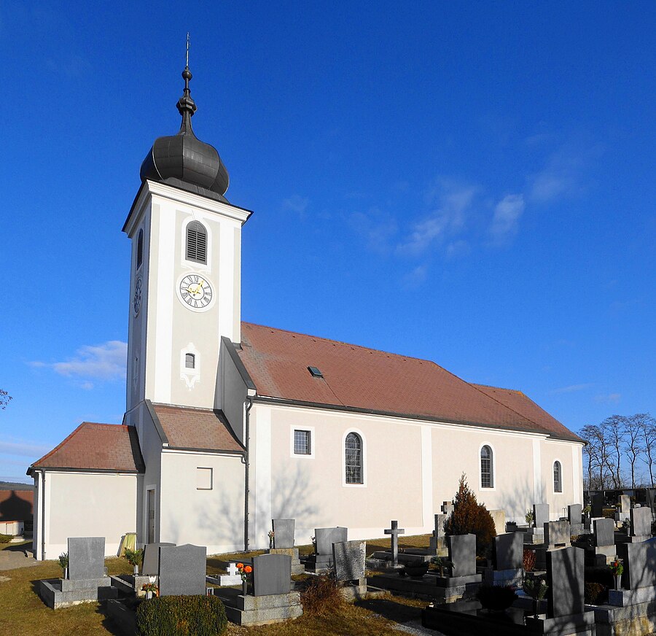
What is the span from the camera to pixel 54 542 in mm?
20531

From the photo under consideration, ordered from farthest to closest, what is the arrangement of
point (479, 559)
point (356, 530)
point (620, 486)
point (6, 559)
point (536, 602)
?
1. point (620, 486)
2. point (356, 530)
3. point (6, 559)
4. point (479, 559)
5. point (536, 602)

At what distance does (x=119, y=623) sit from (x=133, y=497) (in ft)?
35.5

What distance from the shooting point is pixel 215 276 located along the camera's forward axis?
25891 millimetres

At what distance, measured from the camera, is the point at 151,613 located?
32.7 feet

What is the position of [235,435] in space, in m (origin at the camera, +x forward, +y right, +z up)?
(23.22, -3.30, -4.15)

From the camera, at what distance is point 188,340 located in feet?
80.9

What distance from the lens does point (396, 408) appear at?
27.2 m

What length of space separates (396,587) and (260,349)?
13758mm

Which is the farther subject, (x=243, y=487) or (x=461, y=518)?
(x=243, y=487)

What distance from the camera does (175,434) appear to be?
21672 mm

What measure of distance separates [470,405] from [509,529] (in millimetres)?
9407

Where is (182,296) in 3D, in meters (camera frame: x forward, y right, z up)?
(24.84, -5.52, 0.82)

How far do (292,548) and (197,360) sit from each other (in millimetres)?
9557

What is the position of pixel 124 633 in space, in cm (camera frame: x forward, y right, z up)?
(1105, -344, -532)

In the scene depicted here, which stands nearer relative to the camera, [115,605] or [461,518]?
[115,605]

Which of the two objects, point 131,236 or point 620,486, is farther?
point 620,486

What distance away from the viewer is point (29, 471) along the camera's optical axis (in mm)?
21391

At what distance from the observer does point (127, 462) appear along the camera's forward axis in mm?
22312

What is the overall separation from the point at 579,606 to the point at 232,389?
15.9 meters

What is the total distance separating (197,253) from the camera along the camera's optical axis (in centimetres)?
2569

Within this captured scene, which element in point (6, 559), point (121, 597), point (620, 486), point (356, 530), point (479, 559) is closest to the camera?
point (121, 597)

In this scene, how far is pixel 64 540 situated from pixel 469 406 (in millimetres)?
18368
